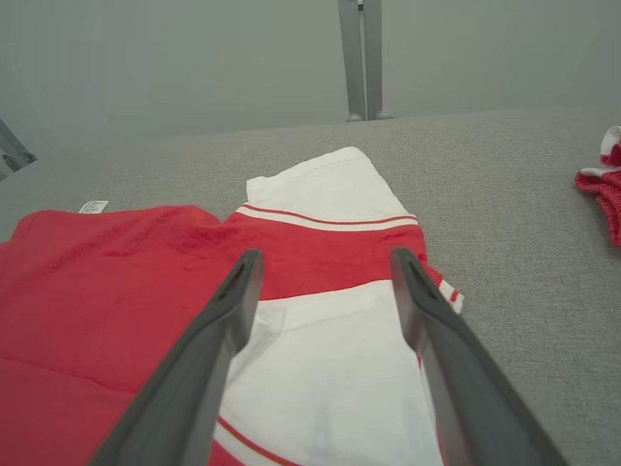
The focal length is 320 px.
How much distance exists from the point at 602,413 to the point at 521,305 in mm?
70

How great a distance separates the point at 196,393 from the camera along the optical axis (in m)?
0.065

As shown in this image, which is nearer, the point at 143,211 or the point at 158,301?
the point at 158,301

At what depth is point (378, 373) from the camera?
0.187 meters

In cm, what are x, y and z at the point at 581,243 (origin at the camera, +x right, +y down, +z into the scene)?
(20.2, 0.8, 23.2)

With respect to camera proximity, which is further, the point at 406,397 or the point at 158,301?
the point at 158,301

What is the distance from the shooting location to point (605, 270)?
0.706 ft

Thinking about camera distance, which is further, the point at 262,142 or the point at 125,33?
the point at 125,33

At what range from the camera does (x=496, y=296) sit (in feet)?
0.711

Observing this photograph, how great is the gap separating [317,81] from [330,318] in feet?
1.964

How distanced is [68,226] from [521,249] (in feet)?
1.414

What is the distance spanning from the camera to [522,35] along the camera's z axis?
55.7cm

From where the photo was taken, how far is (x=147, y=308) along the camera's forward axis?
10.13 inches

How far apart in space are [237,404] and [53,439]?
0.435 ft

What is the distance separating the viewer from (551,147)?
319mm

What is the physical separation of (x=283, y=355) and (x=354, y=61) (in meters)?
0.618

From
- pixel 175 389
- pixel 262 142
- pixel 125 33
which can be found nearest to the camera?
pixel 175 389

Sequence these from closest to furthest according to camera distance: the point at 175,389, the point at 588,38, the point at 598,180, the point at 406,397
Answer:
the point at 175,389 → the point at 406,397 → the point at 598,180 → the point at 588,38

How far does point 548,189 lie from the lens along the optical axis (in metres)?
0.275

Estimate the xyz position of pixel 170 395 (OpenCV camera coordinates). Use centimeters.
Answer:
(-2.7, 3.2, 6.2)

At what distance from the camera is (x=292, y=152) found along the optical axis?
15.52 inches

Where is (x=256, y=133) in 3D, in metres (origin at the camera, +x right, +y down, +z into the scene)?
(-0.078, -0.145, 0.462)

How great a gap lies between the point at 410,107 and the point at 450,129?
0.346m
